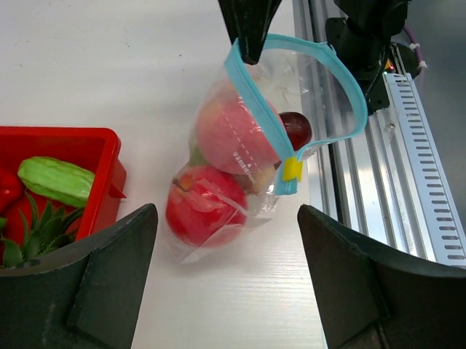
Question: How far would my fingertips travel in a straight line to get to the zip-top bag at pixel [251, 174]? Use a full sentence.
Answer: Distance from the claw tips to the zip-top bag at pixel [251, 174] is estimated at 0.065 m.

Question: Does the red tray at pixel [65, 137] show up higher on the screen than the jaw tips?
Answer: Yes.

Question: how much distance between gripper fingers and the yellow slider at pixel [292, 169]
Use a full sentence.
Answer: Right now, the yellow slider at pixel [292, 169] is 0.048 m from the gripper tips.

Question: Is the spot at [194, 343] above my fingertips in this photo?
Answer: No.

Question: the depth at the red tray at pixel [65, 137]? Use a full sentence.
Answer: The z-distance from the camera to the red tray at pixel [65, 137] is 0.326 m.

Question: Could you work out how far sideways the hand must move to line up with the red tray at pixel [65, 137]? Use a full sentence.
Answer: Seen from the wrist camera, the red tray at pixel [65, 137] is offset from the fingertips by 0.194 m to the left.

